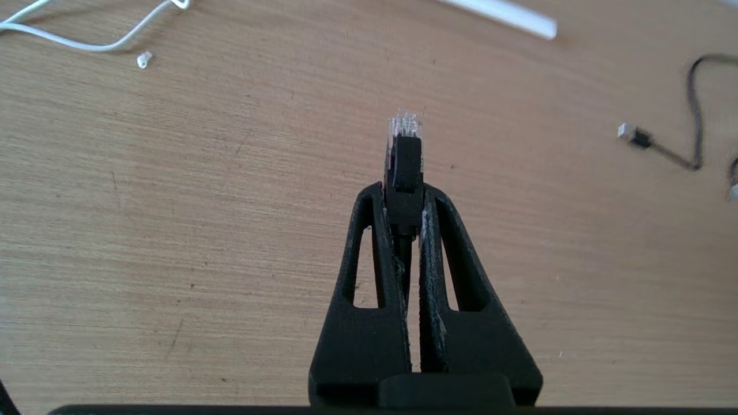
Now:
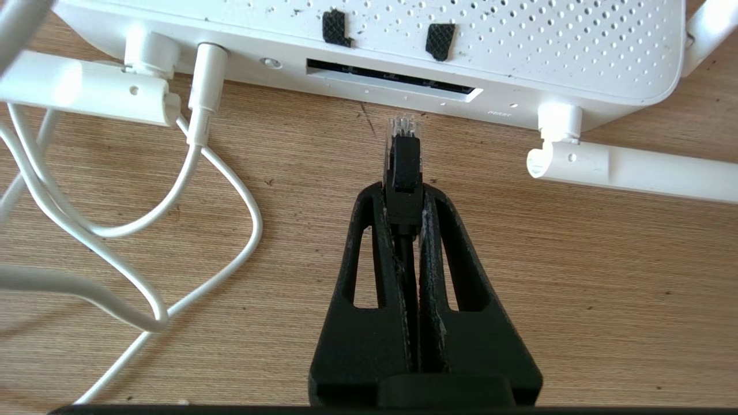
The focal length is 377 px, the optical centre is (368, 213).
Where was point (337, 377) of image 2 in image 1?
on the gripper
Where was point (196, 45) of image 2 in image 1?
out of view
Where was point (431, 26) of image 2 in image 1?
out of view
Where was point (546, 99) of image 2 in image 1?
out of view
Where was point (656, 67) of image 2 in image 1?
out of view
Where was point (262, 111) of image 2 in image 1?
out of view
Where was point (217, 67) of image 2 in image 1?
out of view
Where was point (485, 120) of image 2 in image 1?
out of view
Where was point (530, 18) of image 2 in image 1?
out of view
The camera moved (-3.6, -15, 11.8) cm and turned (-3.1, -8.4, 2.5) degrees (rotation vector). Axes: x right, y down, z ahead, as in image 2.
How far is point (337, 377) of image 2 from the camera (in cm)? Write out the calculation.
In image 1: it moves with the camera, so can't triangulate
Depth ≈ 6.6 cm
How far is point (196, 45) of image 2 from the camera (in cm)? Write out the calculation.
In image 1: out of view, so can't triangulate
Depth ≈ 11.2 cm
